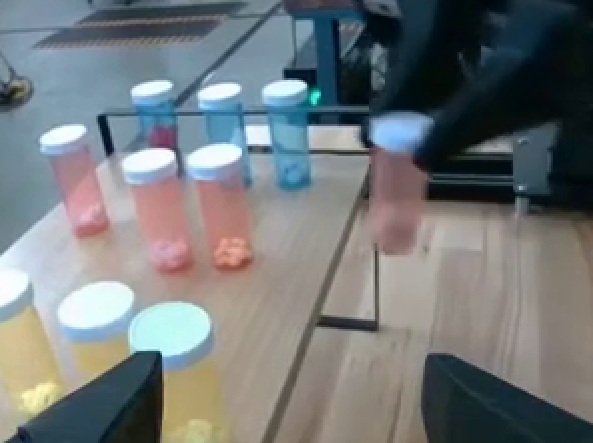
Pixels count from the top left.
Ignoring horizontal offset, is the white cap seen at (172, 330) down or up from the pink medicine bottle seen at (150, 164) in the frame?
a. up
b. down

b. down

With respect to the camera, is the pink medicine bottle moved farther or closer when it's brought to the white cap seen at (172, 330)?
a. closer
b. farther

a. closer

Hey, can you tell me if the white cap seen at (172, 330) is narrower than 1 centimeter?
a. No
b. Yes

a. No

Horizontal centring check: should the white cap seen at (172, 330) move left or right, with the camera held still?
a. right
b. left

a. right

